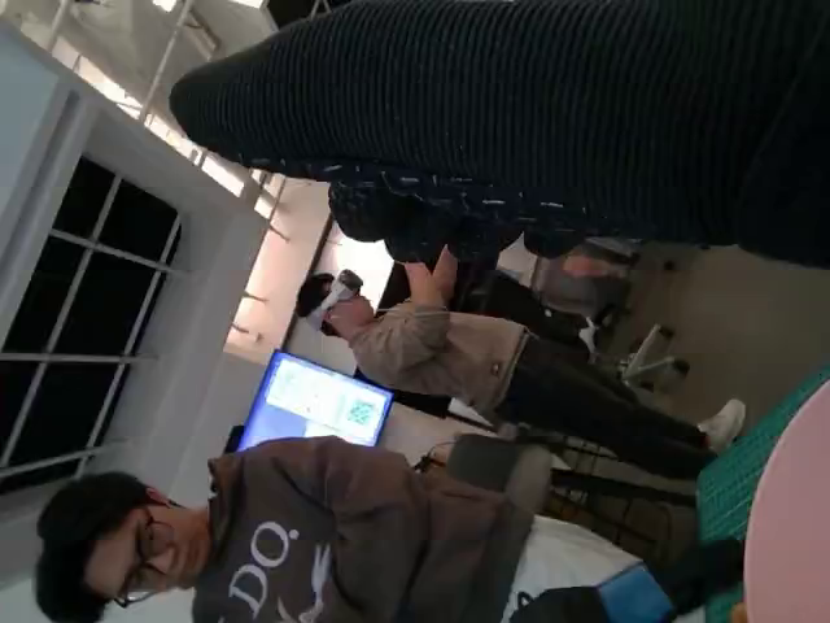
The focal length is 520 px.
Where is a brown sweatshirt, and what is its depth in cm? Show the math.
Position in the image: (332, 532)
Edges: (213, 530), (528, 530)
Apparent span = 528 - 213 = 315 px
Actual span: about 49.0 cm
Distance from the camera = focal length * actual span / apparent span = 520 * 49.0 / 315 = 80.9 cm
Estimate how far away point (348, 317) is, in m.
1.476
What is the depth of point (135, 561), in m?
0.742
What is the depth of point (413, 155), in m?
0.078
